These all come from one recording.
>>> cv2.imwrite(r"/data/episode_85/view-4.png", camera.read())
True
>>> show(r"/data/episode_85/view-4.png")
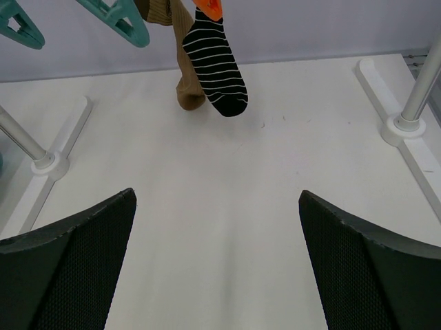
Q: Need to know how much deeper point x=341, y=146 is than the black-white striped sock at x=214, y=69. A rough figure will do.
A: about 9 cm
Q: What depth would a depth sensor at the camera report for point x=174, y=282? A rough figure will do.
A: about 35 cm
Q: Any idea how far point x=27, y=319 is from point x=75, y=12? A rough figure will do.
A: about 70 cm
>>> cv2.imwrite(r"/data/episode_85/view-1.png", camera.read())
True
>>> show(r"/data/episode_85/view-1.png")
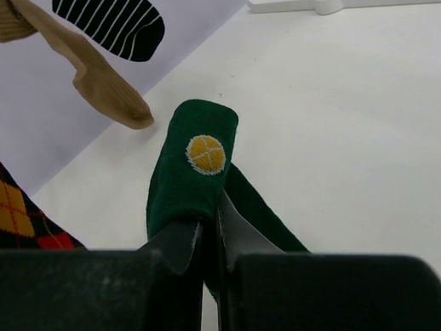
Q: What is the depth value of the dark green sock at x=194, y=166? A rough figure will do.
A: about 12 cm
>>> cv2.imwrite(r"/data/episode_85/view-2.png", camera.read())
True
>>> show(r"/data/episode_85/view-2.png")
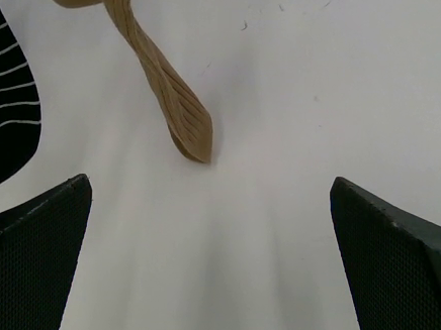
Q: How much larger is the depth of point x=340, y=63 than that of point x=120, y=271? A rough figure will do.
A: about 5 cm
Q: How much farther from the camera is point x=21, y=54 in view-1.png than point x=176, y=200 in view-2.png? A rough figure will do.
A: 24 cm
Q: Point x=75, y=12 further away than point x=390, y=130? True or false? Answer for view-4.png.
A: true
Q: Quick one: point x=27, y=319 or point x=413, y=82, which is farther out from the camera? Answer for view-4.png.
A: point x=413, y=82
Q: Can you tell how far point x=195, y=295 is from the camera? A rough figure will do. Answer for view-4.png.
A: about 34 cm
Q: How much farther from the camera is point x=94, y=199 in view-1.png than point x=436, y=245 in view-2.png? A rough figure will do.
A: 42 cm
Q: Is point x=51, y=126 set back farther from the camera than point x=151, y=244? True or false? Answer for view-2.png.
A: true
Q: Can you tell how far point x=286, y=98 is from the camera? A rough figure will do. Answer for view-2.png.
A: about 33 cm
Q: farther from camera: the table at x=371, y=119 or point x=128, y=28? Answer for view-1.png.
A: point x=128, y=28
